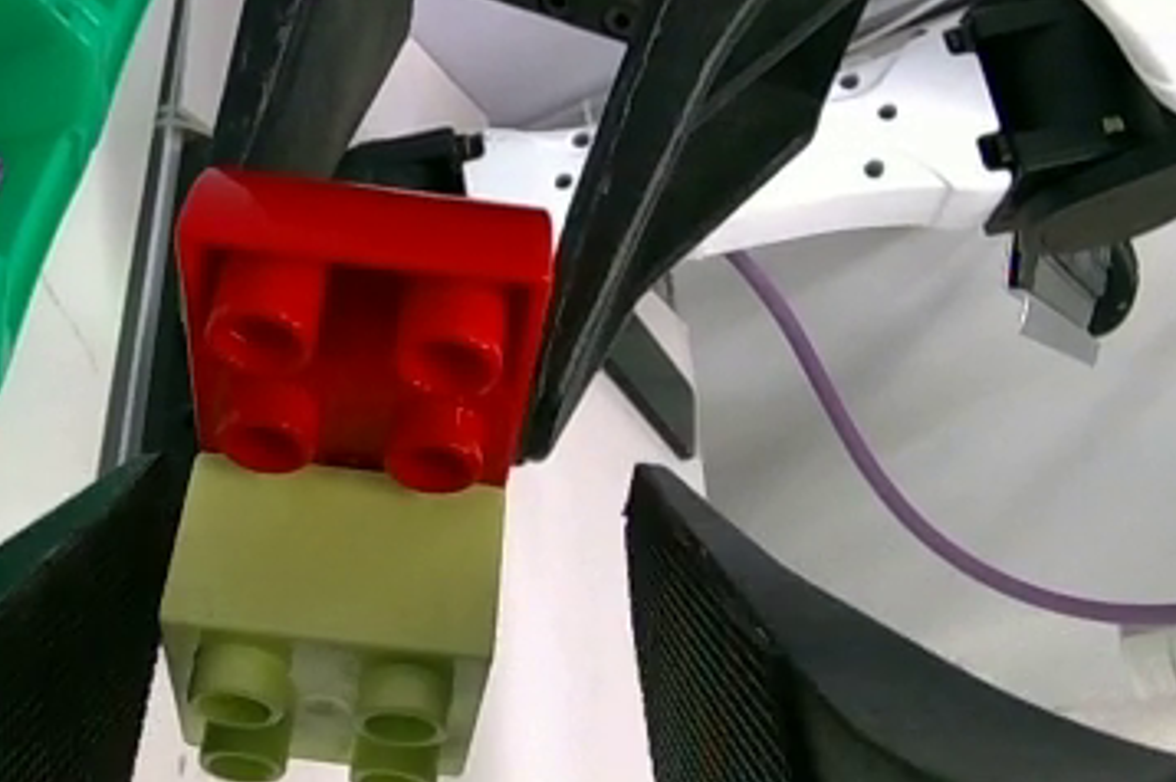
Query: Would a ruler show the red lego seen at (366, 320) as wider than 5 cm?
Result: no
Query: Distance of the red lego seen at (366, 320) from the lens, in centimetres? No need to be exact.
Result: 12
